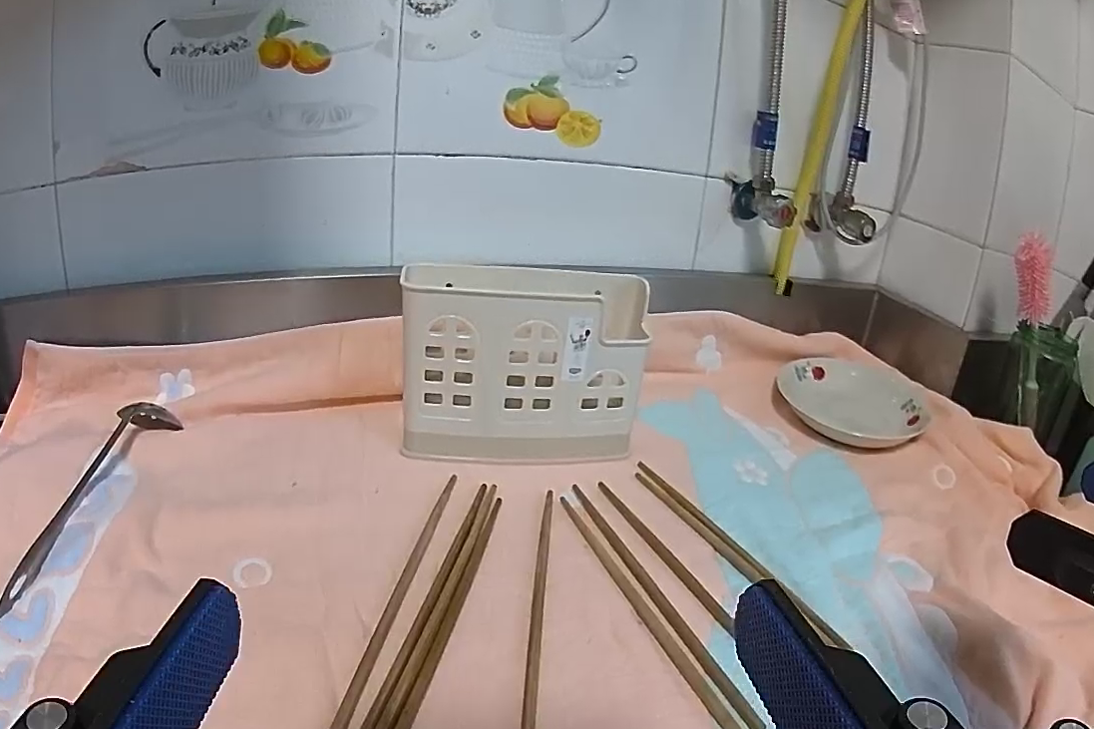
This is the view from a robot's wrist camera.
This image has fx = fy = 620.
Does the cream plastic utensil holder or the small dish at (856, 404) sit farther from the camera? The small dish
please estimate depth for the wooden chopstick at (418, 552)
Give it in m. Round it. 0.39 m
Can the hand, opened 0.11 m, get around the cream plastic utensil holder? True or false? False
